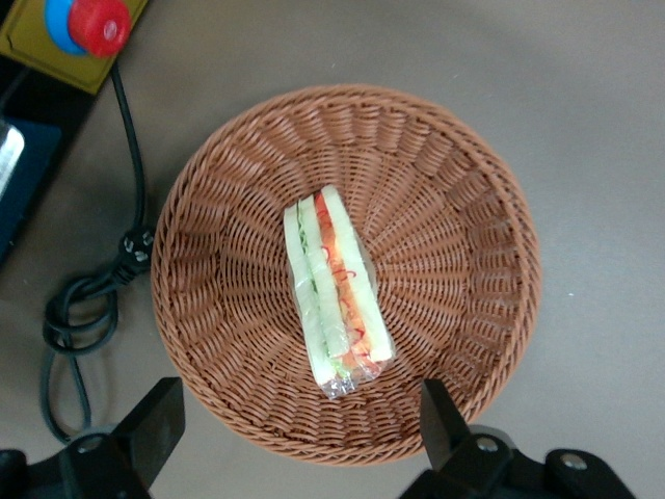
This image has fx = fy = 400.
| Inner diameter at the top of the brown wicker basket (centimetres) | 27 centimetres |
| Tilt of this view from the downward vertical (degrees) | 6° |
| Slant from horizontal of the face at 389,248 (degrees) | 5° |
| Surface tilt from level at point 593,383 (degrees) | 0° |
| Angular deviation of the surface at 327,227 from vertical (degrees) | 43° |
